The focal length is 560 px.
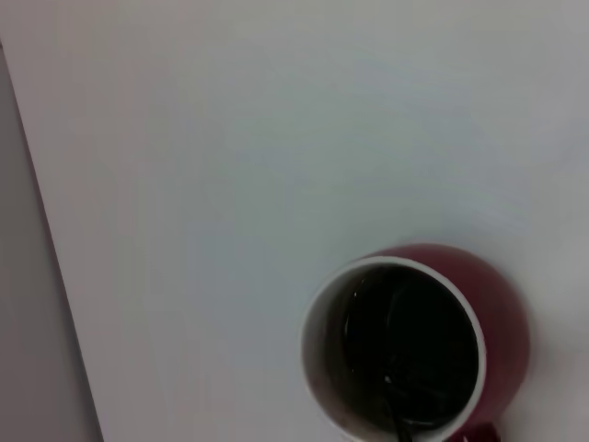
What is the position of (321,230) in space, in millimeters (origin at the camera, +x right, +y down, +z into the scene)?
(20, 5, 338)

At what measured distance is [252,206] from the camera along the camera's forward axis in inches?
14.36

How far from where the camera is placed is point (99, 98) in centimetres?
44.6

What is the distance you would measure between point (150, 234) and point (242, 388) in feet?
0.426

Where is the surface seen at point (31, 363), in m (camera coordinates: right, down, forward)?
(-0.184, 0.101, 0.407)

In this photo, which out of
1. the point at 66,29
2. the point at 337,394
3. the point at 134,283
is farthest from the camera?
the point at 66,29

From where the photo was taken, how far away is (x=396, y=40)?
0.323 metres

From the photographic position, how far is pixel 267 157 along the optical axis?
0.362 metres

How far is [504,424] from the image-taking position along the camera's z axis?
0.280m

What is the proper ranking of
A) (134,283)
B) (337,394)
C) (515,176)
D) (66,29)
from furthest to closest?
(66,29) → (134,283) → (515,176) → (337,394)

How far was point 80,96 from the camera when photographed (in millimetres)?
457

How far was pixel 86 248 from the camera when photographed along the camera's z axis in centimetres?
44.0

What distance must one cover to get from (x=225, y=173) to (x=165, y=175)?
54 millimetres

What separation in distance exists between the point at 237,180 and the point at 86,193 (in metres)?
0.145

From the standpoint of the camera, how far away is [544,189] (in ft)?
0.912

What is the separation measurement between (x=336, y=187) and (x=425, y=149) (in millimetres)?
57

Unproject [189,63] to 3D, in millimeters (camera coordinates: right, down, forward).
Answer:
(-71, -114, 402)

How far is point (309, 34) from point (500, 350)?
0.727 feet

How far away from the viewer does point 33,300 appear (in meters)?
0.430

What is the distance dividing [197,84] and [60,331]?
21.8 centimetres

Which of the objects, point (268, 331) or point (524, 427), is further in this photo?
point (268, 331)

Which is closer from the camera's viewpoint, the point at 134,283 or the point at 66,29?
the point at 134,283

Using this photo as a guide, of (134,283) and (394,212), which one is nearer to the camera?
(394,212)
